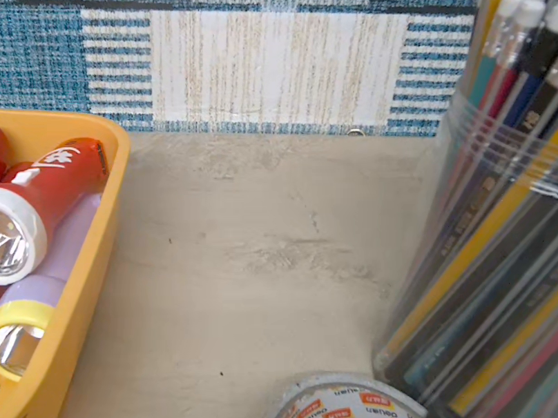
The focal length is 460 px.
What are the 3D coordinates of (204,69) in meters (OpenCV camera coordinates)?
(-0.082, -0.138, 0.478)

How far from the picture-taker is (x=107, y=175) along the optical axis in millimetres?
313

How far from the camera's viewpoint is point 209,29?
1.502 feet

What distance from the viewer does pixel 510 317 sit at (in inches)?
7.86

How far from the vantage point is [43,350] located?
16.3 cm

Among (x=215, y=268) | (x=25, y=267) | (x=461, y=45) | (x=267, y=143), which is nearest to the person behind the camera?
(x=25, y=267)

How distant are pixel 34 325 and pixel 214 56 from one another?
0.34m

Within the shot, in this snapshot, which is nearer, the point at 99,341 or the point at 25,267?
the point at 25,267

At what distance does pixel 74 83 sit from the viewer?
18.34 inches

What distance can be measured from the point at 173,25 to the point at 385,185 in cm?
25.0

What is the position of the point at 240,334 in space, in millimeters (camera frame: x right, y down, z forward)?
(-25, 68, 277)

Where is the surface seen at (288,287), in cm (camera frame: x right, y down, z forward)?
(0.3, 4.7, 31.3)

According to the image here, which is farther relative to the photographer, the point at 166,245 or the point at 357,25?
the point at 357,25

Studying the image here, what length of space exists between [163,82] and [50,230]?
0.28m

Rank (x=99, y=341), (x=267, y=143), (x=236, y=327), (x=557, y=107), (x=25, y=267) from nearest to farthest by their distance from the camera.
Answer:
(x=557, y=107), (x=25, y=267), (x=99, y=341), (x=236, y=327), (x=267, y=143)

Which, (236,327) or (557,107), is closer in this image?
(557,107)

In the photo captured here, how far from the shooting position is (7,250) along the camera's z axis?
219 mm

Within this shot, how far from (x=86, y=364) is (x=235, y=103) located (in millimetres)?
323

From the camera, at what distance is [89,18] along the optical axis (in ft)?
1.43

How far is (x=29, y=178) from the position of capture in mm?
241

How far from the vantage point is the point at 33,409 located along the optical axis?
0.16 meters

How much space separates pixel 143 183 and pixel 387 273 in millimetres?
201

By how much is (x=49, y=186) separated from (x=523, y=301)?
0.746 ft
